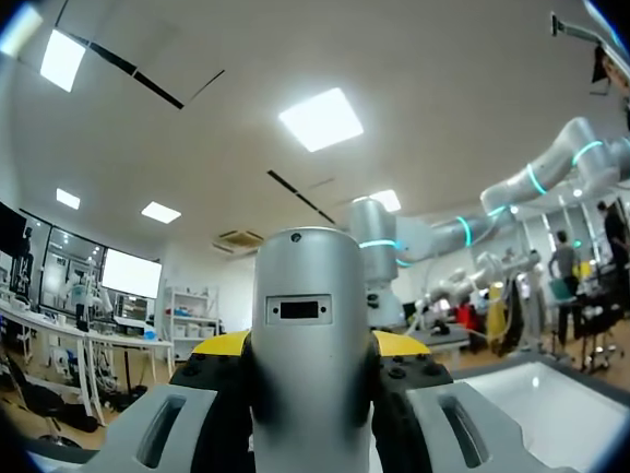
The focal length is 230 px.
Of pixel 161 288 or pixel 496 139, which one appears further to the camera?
pixel 161 288

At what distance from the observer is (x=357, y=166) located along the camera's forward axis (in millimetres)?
2633

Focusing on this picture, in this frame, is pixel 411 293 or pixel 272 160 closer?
pixel 272 160

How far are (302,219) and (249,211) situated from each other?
35.33 inches

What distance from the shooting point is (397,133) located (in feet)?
6.96

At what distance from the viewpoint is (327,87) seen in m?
1.62

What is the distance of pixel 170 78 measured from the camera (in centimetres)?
124.3

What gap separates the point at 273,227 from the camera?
13.334 ft

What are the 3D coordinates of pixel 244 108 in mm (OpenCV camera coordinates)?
(-622, -1116, 1735)

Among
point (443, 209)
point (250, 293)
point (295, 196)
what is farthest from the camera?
point (250, 293)

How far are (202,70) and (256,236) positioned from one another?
336.0 cm

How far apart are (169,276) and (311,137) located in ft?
13.41

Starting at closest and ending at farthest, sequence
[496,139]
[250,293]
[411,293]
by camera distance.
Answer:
[496,139] → [411,293] → [250,293]

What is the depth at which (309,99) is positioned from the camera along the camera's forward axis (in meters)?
1.66

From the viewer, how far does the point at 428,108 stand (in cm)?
176.5

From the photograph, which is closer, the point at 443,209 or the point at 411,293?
the point at 443,209

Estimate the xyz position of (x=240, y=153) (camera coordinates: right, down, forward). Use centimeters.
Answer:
(-79.4, -88.6, 227.3)

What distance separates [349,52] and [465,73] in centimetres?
104.9

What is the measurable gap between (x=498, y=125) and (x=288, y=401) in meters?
2.97

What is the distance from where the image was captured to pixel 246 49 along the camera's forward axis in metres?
1.20

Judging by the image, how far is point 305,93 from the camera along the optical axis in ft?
5.45

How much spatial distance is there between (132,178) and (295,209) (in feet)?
8.06

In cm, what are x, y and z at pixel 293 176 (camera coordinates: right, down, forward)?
(-26.6, -73.0, 274.3)
